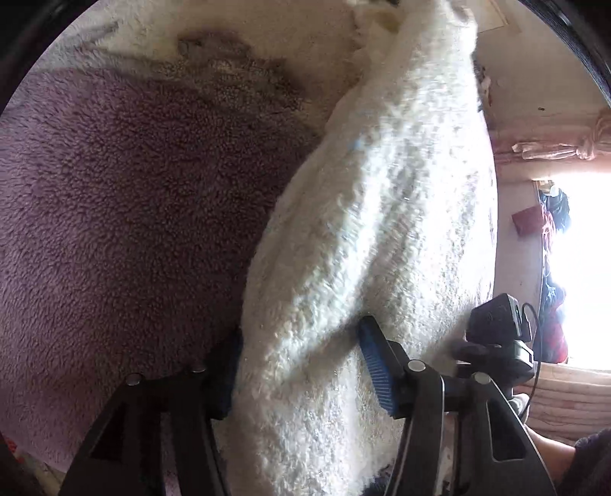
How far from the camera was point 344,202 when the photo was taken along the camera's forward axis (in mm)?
90

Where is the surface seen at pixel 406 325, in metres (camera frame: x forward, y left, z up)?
(0.115, -0.056, -0.036)

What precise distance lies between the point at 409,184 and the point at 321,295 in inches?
2.87

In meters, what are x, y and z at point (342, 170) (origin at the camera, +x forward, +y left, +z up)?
(0.092, -0.016, 0.037)

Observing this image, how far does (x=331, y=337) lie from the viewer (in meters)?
0.10

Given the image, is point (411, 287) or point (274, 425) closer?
point (274, 425)

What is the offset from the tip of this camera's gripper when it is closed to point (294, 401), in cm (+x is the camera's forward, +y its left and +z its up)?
(-4.3, 0.3, -2.7)

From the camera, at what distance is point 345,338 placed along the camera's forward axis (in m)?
0.10

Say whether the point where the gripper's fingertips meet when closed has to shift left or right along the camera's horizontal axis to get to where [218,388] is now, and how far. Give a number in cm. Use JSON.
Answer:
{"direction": "left", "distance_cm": 2.9}

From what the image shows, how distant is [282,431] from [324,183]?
0.11 meters

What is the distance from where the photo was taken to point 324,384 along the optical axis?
9.5cm

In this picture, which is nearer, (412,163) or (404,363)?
(404,363)

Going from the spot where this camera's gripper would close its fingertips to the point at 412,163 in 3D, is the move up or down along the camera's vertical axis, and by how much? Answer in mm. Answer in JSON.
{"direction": "up", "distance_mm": 86}

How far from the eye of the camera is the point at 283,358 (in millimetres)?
85

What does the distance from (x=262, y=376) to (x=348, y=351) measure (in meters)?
0.04

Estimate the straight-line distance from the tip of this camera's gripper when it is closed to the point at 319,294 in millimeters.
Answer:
48

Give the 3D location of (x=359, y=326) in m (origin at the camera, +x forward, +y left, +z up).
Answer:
(0.104, -0.026, -0.032)

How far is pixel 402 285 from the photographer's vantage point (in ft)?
0.36

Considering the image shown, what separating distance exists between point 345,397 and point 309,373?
0.106 feet

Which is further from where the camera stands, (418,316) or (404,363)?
(418,316)

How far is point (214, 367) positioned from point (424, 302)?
0.11 metres

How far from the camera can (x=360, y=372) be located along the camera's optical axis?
0.11 meters

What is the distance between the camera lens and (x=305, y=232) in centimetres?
8.9

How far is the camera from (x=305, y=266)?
0.09 m
